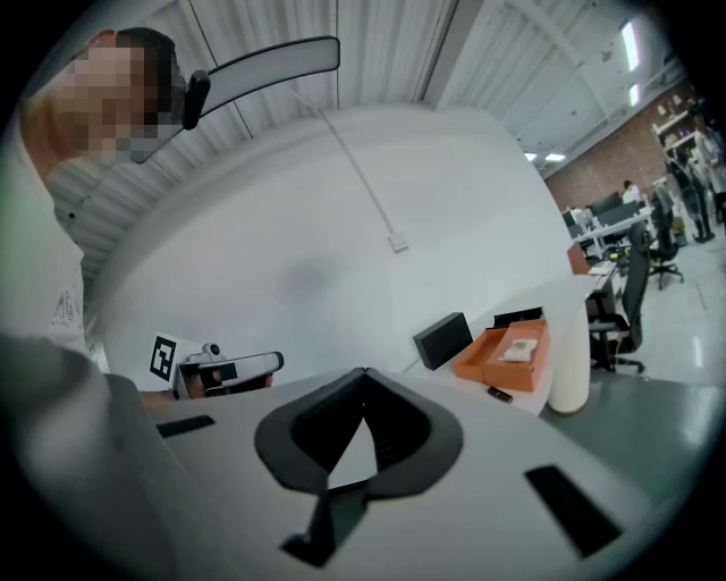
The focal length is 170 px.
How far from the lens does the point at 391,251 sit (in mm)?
890

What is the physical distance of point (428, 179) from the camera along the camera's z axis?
96.1 centimetres

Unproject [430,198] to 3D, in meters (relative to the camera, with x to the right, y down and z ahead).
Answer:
(0.395, -0.560, 0.946)

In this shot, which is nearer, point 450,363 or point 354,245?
point 450,363

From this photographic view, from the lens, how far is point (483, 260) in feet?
3.068

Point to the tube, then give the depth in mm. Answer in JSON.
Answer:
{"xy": [497, 393], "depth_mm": 344}

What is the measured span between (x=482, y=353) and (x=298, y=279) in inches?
34.91

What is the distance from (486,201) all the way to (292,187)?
1.290 m

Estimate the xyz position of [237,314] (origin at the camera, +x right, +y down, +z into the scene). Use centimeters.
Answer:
(-69.3, 14.0, 79.1)

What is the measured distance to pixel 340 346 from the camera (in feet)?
2.695

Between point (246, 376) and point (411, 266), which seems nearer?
point (246, 376)

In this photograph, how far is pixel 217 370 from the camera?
0.143 metres

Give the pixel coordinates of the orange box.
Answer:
(506, 350)

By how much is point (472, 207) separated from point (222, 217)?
1.604 meters

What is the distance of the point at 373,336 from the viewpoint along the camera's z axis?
2.754ft

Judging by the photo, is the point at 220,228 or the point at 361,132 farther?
the point at 361,132

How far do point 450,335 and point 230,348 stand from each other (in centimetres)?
111.3

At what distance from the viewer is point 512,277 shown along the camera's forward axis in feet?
3.101

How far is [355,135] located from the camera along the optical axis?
96.0cm
